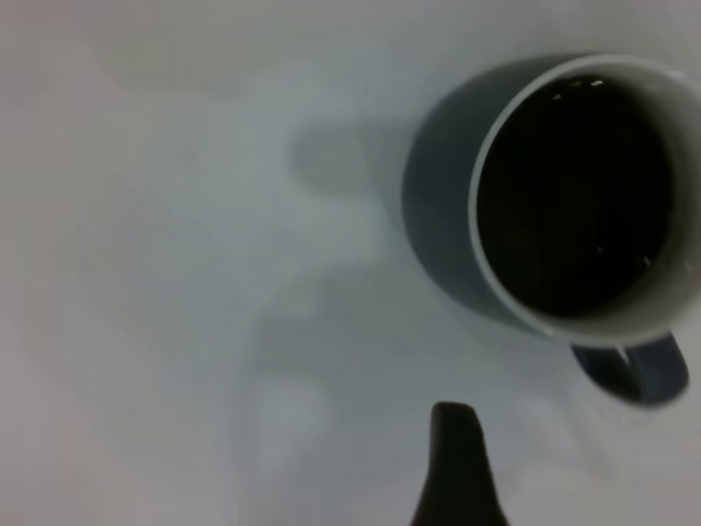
Input: Quick one: depth of the coffee, in inches?
Output: 10.9 in.
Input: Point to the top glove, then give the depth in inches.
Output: Top glove not visible.
Input: Is the cup near (438, 219) in excess of 27 in from the lens? Yes or no?
Output: No.
Input: Estimate how far the spot at (518, 476) lies from the spot at (239, 217) in the physical scene. I need it in inches.
Output: 6.6 in.
